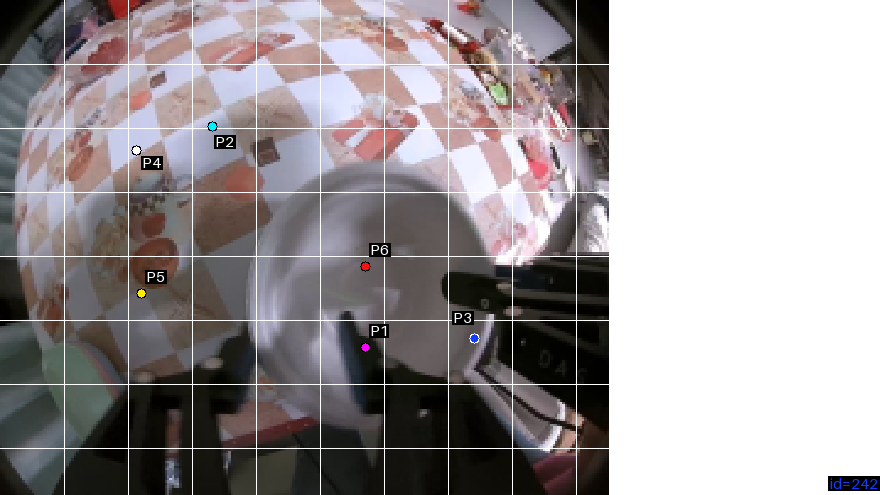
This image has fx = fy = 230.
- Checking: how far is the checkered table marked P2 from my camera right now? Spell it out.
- Eighteen centimetres.
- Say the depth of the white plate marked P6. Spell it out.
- Fourteen centimetres.
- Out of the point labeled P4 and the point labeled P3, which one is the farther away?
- The point labeled P4.
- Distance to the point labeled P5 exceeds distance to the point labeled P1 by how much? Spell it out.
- Eight centimetres.
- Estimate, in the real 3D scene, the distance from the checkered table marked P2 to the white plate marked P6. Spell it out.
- Eighteen centimetres.
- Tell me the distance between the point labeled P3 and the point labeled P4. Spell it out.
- Thirty-one centimetres.
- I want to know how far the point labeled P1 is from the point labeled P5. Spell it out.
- Nineteen centimetres.
